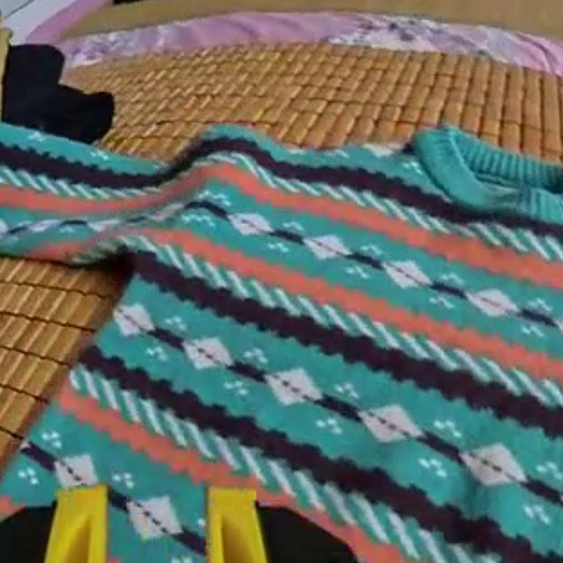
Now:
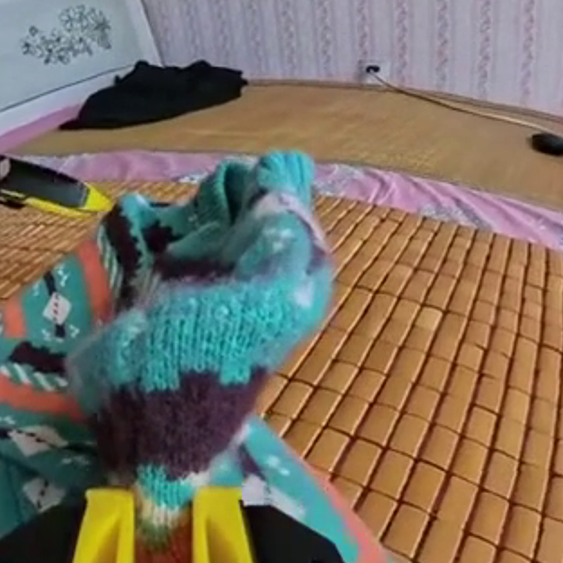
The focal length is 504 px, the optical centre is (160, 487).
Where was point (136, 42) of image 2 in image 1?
out of view
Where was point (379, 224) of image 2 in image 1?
out of view
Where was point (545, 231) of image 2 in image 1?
out of view
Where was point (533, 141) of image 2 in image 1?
out of view
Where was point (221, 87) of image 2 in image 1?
out of view
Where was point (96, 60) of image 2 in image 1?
out of view
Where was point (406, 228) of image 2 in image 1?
out of view
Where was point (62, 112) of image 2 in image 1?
out of view
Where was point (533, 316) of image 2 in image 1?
out of view
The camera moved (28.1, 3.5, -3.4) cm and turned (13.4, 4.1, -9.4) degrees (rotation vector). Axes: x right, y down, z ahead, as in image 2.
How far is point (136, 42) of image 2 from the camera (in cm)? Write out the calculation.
Match in image 1: out of view, so can't triangulate
Depth by eye ≈ 137.4 cm
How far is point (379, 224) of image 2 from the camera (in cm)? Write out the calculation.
Match in image 1: out of view, so can't triangulate
Depth by eye ≈ 56.0 cm
